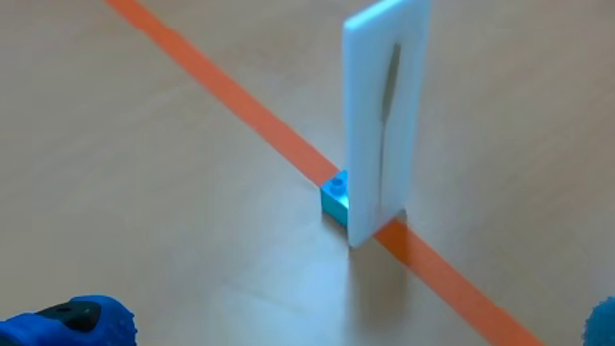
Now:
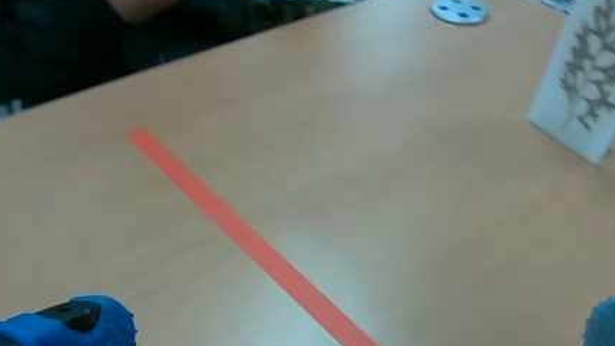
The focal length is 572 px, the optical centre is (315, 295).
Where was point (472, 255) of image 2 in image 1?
[453, 78]
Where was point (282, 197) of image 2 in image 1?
[249, 32]
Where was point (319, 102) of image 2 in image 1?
out of view
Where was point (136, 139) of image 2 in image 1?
out of view
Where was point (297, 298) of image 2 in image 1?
[263, 135]
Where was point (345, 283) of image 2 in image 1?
[314, 116]
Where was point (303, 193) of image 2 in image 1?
[271, 26]
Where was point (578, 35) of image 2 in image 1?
out of view
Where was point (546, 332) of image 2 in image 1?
[529, 153]
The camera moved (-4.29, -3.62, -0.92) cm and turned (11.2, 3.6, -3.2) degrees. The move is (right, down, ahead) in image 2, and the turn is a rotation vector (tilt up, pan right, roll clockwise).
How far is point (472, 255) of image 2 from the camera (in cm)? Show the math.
Same point in image 1: (453, 78)
Lens distortion: small
With the camera's turn undone = (453, 78) rotated by (-11.2, -3.6, 3.2) degrees = (418, 207)
Parallax in x = 418 - 472 = -54 px
Pixels from centre = 418 - 315 = 103 px
Depth = (focal length * move right - pixels from centre * move ahead) / parallax = (572 * (-4.29) - 103 * (-0.92)) / (-54) = (-2453.88 - (-94.76)) / (-54) = -2359.12 / (-54) = 43.7 cm
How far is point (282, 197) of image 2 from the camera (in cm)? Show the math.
Same point in image 1: (249, 32)
Lens distortion: small
With the camera's turn undone = (249, 32) rotated by (-11.2, -3.6, 3.2) degrees = (229, 152)
Parallax in x = 229 - 282 = -53 px
Pixels from centre = 229 - 315 = -86 px
Depth = (focal length * move right - pixels from centre * move ahead) / parallax = (572 * (-4.29) - (-86) * (-0.92)) / (-53) = (-2453.88 - 79.12) / (-53) = -2533 / (-53) = 47.8 cm
